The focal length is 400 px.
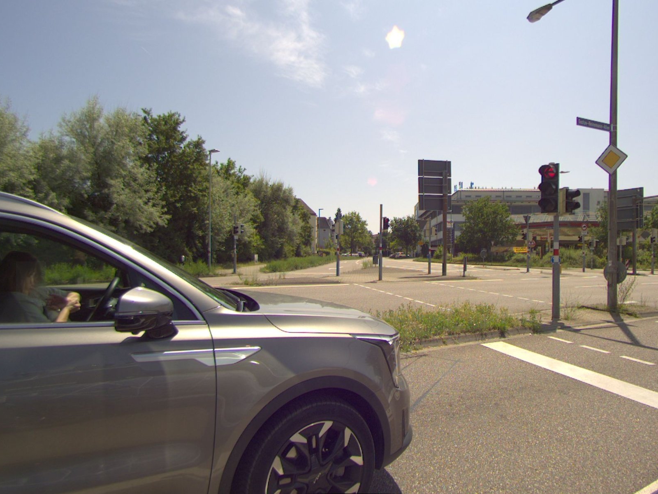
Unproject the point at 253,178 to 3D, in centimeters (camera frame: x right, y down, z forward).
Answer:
(-809, -717, 4443)

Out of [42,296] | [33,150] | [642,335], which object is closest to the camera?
[42,296]

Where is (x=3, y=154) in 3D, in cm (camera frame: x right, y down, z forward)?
(-1377, -377, 1818)

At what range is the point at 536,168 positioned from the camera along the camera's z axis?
9358 millimetres

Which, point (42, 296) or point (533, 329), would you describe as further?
point (533, 329)

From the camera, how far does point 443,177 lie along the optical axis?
24.2 meters

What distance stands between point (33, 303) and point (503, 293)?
13090 mm

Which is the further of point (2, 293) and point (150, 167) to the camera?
point (150, 167)

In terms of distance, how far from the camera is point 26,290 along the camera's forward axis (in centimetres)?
264

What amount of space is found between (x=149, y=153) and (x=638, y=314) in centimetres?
2697

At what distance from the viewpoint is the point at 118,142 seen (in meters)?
22.2

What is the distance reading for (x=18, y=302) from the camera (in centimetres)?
238

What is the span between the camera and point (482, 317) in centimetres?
717

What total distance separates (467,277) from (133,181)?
18.9 meters

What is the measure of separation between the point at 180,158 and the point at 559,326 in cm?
2418

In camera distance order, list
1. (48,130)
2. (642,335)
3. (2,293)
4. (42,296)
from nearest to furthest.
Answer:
(2,293) → (42,296) → (642,335) → (48,130)

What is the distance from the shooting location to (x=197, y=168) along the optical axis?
93.7ft

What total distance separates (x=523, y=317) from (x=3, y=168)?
2105 centimetres

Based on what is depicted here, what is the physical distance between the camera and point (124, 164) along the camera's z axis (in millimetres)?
23374

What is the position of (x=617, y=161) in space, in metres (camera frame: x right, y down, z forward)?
(7.63, -2.18, 10.26)

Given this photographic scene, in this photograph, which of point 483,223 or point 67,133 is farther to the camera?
point 483,223

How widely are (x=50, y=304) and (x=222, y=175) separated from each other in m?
32.3

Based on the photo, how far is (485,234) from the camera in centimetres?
5361
